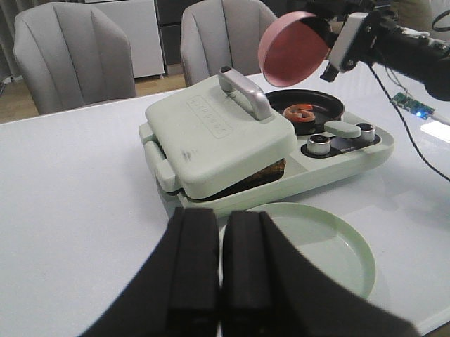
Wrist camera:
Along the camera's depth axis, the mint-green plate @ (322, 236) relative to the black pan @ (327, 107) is closer.
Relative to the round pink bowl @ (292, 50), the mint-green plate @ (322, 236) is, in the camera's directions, 0.01 metres right, 0.28 metres down and 0.14 metres back.
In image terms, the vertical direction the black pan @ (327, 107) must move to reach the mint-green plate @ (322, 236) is down.
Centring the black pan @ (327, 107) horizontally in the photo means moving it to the left.
